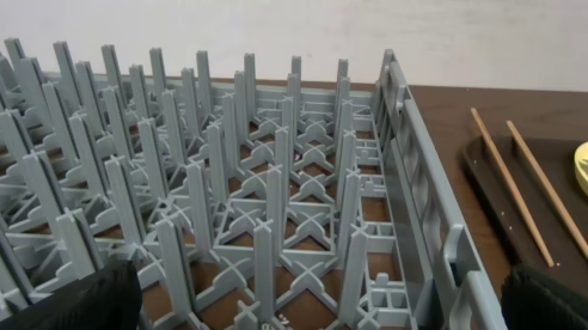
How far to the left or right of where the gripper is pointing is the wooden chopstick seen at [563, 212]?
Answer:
Right by 228 millimetres
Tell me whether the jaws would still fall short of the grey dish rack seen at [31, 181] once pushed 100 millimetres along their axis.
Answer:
Yes
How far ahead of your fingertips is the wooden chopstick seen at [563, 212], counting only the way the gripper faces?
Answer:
About 230 millimetres
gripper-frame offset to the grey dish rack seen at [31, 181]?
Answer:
Left by 198 millimetres, down by 64 millimetres and forward by 152 millimetres
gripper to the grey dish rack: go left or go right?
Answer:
Left
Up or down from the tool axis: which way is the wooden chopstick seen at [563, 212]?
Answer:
Down
